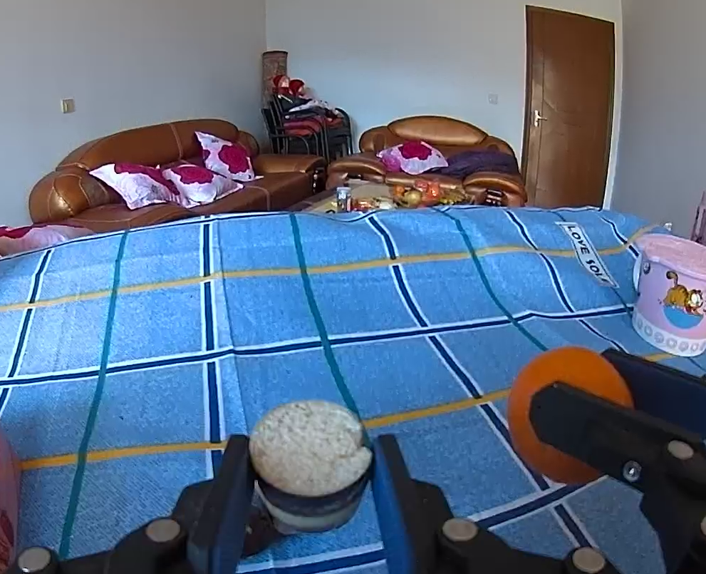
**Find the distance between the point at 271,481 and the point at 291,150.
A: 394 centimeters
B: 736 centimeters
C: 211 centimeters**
A

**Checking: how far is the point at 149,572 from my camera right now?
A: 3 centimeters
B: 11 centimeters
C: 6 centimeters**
C

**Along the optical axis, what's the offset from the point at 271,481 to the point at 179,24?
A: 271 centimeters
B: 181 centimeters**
A

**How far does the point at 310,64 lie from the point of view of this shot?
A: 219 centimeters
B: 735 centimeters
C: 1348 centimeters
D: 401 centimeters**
D

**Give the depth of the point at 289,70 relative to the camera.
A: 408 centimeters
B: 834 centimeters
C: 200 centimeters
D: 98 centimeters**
A

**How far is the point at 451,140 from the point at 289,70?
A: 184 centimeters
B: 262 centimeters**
A

